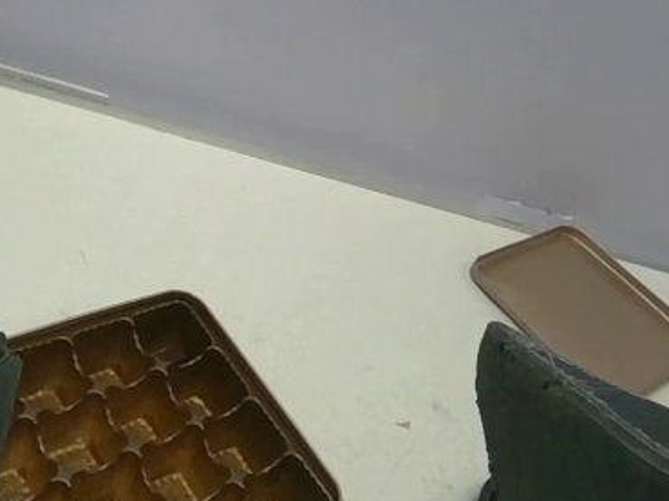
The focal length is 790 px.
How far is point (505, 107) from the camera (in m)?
0.76
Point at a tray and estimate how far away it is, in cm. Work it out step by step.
Position in the image: (552, 279)
Endpoints: (512, 245), (667, 380)
Size in the image = sqrt((667 - 512)^2 + (380 - 245)^2) = 206 px
True size: about 18.6 cm
Depth = focal length * true size / size in the image = 790 * 18.6 / 206 = 71.3 cm
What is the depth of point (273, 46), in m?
0.73
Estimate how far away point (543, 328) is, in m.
0.70
